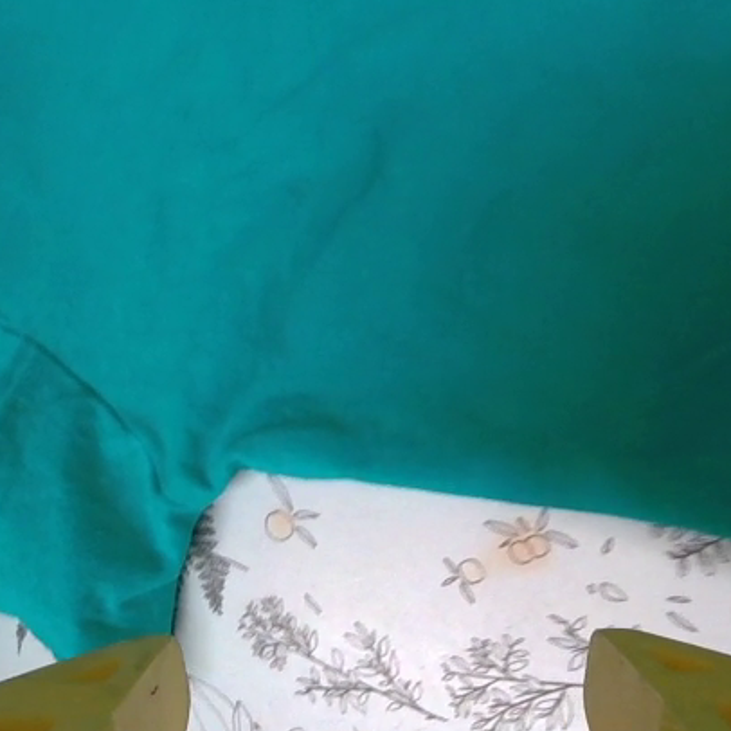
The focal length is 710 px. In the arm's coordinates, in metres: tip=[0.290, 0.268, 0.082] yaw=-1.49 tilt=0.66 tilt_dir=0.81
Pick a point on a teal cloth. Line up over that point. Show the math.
Teal cloth: at (578, 236)
Going straight down, the gripper lands at: (525, 568)
Gap right in the image ≈ 0.015 m
Gap up in the image ≈ 0.069 m
Image right, in the arm's axes = (cos(yaw), sin(yaw)) = (cos(-1.49), sin(-1.49)) = (0.081, -0.997)
Image up, in the arm's axes = (-sin(yaw), cos(yaw)) = (0.997, 0.081)
Move = gap right × image right + gap up × image up = 0.015 × (0.081, -0.997) + 0.069 × (0.997, 0.081) = (0.070, -0.009) m
New position = tip + move = (0.290, 0.268) + (0.070, -0.009) = (0.360, 0.259) m
Length of the move = √(0.070² + (-0.009)²) = 0.071 m
Lined up before moving (within 0.02 m)? 0.071 ≥ 0.02, so no
